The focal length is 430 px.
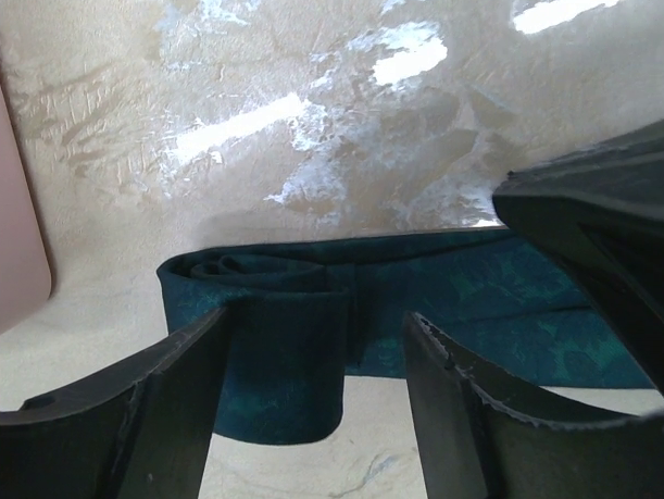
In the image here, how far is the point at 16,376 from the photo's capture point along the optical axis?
0.798 feet

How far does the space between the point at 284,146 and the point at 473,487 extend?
0.141m

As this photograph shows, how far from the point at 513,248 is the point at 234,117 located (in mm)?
127

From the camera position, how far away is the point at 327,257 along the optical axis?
0.611ft

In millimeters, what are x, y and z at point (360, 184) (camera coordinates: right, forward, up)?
(12, 177, 27)

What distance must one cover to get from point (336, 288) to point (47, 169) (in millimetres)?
147

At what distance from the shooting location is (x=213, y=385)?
0.128 metres

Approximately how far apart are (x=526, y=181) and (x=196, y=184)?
139 mm

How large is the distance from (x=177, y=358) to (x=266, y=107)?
0.113 m

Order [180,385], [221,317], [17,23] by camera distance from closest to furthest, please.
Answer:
[180,385], [221,317], [17,23]

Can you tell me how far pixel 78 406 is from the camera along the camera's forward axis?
2.73 inches

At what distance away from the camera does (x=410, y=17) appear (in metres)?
0.155

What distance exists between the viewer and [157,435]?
8.8 centimetres

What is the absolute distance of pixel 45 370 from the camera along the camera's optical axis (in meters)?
0.238

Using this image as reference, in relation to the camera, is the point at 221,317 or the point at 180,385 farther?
the point at 221,317

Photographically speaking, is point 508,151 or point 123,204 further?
point 123,204

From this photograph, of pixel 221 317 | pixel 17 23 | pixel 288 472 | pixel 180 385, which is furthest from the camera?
pixel 288 472

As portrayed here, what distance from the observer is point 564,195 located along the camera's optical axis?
0.085 m

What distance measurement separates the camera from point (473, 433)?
7.6 cm

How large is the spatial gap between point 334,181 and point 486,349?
100mm

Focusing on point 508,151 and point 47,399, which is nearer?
point 47,399

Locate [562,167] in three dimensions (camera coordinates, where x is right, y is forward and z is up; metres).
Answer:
(0.051, 0.093, 0.018)

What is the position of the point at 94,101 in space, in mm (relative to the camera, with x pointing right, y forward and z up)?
(-104, 186, 65)
